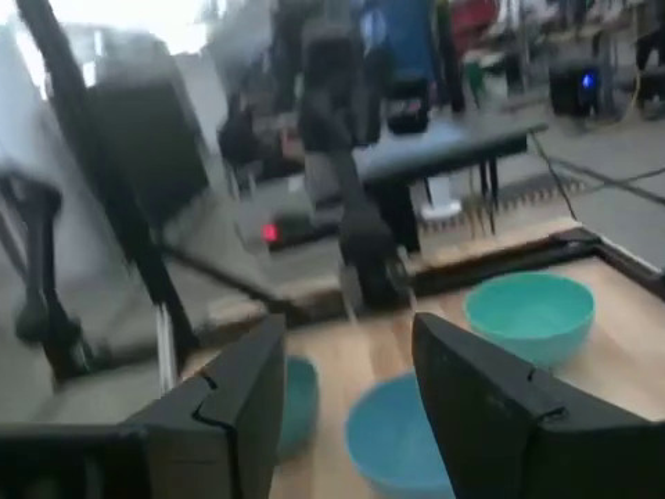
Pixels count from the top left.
Before grasping the blue bowl @ (389, 437), what lateral and vertical alignment move is needed? Answer: 77 millimetres to the right and 293 millimetres down
